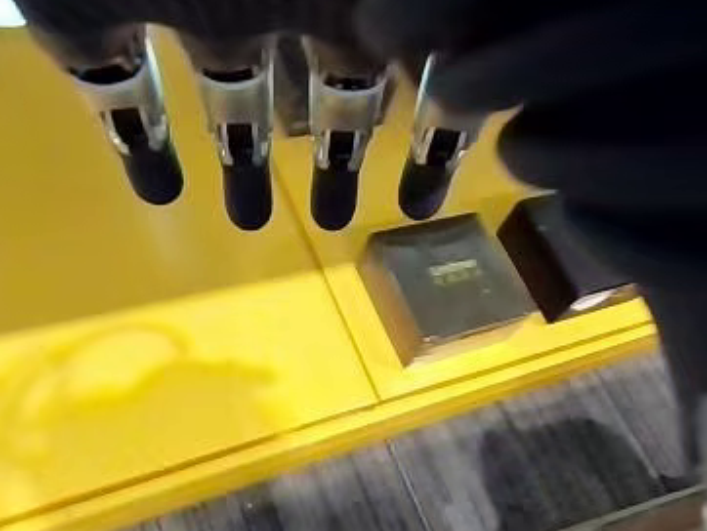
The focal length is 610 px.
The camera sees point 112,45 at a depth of 11.5 cm.
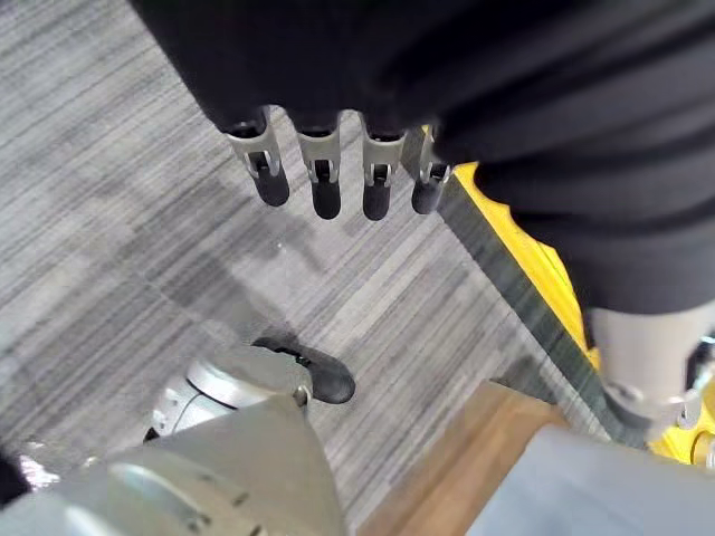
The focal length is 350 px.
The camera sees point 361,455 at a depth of 65.9 cm.
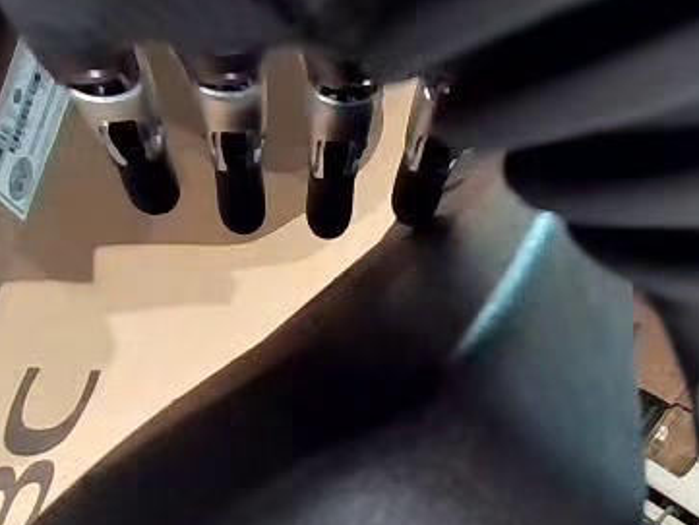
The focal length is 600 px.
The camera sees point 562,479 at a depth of 10.4 cm.
